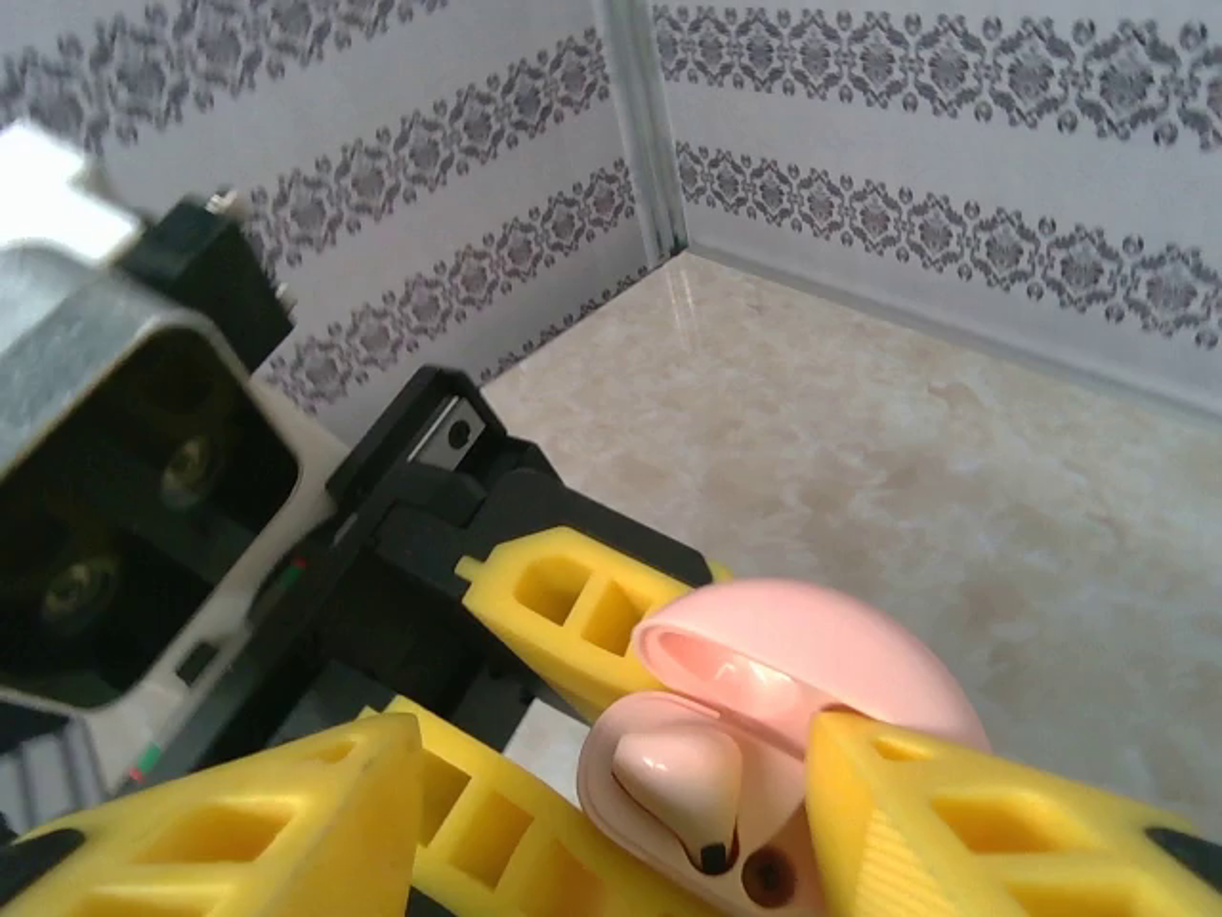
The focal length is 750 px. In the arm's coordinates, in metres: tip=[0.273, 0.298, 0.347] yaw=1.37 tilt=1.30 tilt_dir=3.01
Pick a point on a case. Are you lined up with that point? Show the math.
Case: pixel (802, 669)
Where the gripper would land, going straight down: (621, 759)
Gap right in the picture: about 0.024 m
Gap up in the picture: about 0.004 m
Picture right, in the arm's axes = (cos(yaw), sin(yaw)) = (cos(1.37), sin(1.37)) = (0.199, 0.980)
Picture up, in the arm's axes = (-sin(yaw), cos(yaw)) = (-0.980, 0.199)
Move = gap right * picture right + gap up * picture up = 0.024 * (0.199, 0.980) + 0.004 * (-0.980, 0.199) = (0.001, 0.024) m
Goal = tip + move = (0.273, 0.298) + (0.001, 0.024) = (0.274, 0.322) m
Length of the move = sqrt(0.001^2 + 0.024^2) = 0.024 m
Lined up (within 0.02 m)? 0.024 >= 0.02, so no
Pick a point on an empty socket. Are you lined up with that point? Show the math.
Empty socket: pixel (770, 877)
Where the gripper would land, going straight down: (621, 759)
Gap right in the picture: about 0.016 m
Gap up in the picture: about -0.011 m
Picture right, in the arm's axes = (cos(yaw), sin(yaw)) = (cos(1.37), sin(1.37)) = (0.199, 0.980)
Picture up, in the arm's axes = (-sin(yaw), cos(yaw)) = (-0.980, 0.199)
Move = gap right * picture right + gap up * picture up = 0.016 * (0.199, 0.980) + (-0.011) * (-0.980, 0.199) = (0.014, 0.013) m
Goal = tip + move = (0.273, 0.298) + (0.014, 0.013) = (0.287, 0.311) m
Length of the move = sqrt(0.014^2 + 0.013^2) = 0.019 m
Lined up (within 0.02 m)? 0.019 < 0.02, so yes
